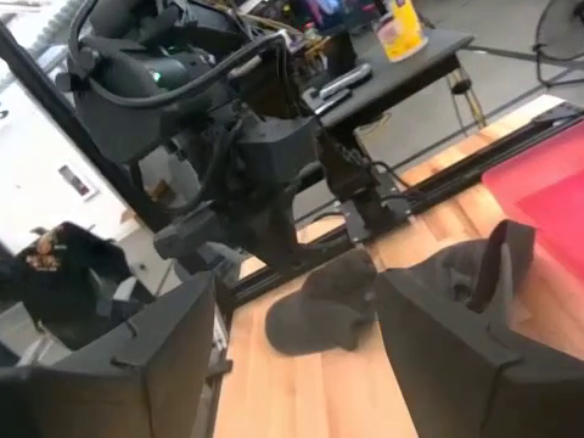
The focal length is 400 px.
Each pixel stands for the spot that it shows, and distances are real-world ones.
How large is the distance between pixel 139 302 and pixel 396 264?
1.433m

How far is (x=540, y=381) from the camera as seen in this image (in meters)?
0.056

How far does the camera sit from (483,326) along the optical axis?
76 millimetres

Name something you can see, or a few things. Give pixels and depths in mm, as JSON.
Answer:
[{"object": "red tray", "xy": [580, 183], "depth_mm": 594}]

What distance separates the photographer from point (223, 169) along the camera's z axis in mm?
307

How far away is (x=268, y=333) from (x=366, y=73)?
82.2 cm

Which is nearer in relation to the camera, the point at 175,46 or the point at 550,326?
the point at 175,46

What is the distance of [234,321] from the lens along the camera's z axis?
0.814 meters

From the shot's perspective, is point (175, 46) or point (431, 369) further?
point (175, 46)

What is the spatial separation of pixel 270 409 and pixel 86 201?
16.156ft

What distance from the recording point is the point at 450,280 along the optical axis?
1.797 ft

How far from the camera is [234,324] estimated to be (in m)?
0.806

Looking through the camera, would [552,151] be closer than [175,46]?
No

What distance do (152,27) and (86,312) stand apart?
1904 millimetres

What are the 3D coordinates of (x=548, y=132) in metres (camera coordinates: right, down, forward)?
(0.435, -0.148, 0.704)

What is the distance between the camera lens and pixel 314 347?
24.34 inches

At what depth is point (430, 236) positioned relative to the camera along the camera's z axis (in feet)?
2.253

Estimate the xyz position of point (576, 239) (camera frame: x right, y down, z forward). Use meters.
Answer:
(0.359, 0.026, 0.524)
